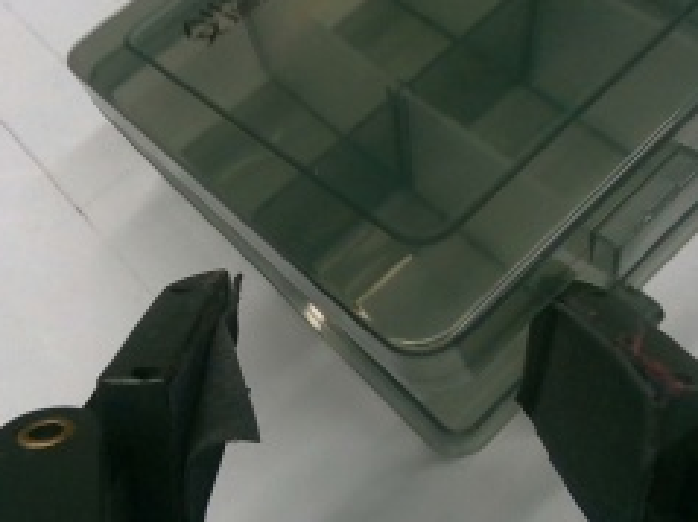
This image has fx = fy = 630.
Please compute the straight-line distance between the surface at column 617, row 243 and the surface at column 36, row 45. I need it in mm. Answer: 212 mm.
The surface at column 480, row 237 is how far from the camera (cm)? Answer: 12.3 cm.
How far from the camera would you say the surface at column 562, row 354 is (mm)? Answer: 91 mm.
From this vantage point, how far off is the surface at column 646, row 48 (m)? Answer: 0.143 m.
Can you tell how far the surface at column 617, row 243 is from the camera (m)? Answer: 0.115 m.
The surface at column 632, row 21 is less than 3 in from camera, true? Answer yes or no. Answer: No.
